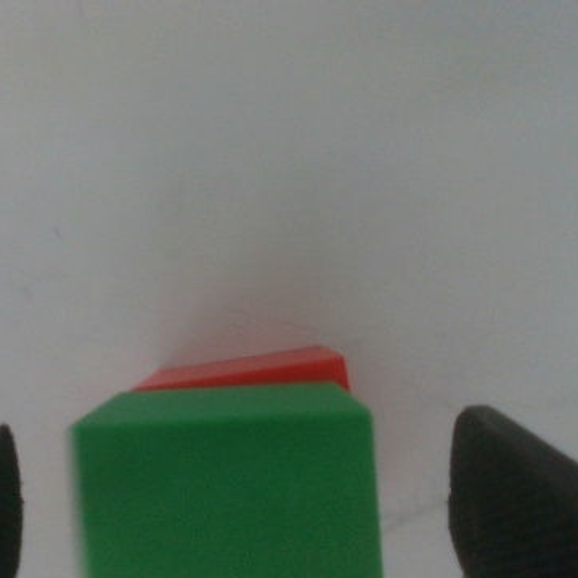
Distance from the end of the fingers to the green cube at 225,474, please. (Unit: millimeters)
6 mm.
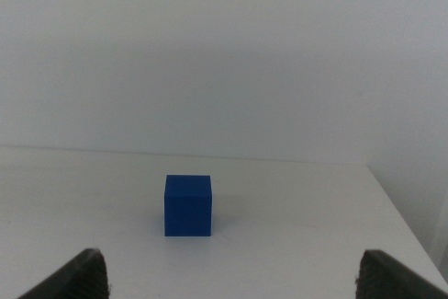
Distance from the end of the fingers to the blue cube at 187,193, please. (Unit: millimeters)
316 mm.
